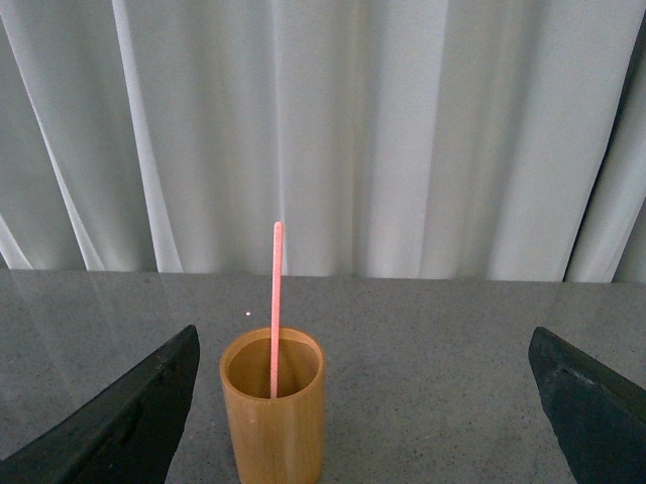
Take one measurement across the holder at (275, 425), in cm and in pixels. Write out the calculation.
True size ≈ 7.4 cm
Edges: (226, 405), (323, 405)
Size in pixels = 323 - 226 = 97 px
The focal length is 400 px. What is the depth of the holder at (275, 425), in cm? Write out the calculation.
Distance = focal length × true size / size in pixels = 400 × 7.4 / 97 = 30.5 cm
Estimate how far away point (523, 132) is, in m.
0.529
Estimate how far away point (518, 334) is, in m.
0.526
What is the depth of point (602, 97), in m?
0.493
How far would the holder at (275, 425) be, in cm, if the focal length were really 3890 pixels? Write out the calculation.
Distance = focal length × true size / size in pixels = 3890 × 7.4 / 97 = 296.8 cm
